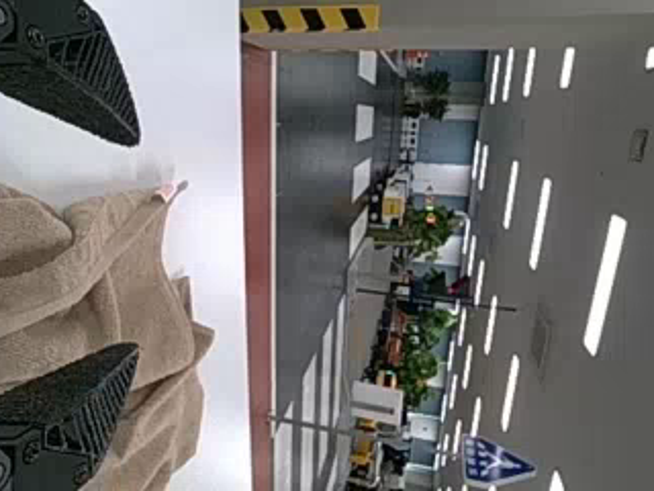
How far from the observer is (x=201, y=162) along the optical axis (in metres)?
0.54

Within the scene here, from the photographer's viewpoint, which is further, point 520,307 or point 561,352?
point 520,307

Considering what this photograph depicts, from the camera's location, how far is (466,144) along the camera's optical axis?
13.91 meters

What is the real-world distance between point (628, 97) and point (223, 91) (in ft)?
14.89

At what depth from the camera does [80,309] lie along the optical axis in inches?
12.86

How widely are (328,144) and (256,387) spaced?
2.85 metres

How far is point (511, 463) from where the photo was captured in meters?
3.43

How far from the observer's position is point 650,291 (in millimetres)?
3300

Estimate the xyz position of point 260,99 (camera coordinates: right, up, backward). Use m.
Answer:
(-0.442, 0.968, -2.910)

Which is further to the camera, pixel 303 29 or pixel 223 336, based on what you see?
pixel 303 29

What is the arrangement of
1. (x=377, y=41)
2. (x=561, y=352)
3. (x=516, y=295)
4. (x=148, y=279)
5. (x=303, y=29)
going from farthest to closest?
(x=516, y=295), (x=561, y=352), (x=377, y=41), (x=303, y=29), (x=148, y=279)

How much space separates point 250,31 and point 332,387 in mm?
5393

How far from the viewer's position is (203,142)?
534 millimetres

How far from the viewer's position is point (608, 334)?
393.5 cm

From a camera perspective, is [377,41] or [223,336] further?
[377,41]

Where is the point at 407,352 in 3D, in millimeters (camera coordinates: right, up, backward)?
(2106, -2820, -11720)

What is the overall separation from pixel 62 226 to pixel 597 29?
2.47 m

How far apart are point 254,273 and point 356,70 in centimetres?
431.6

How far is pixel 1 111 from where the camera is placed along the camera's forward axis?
0.901 ft

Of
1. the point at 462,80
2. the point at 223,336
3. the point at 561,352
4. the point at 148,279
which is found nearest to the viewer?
the point at 148,279

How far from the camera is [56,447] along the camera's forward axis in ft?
0.52

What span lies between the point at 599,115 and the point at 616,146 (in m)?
0.67

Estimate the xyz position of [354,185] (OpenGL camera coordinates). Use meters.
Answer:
(0.433, 0.962, -7.102)
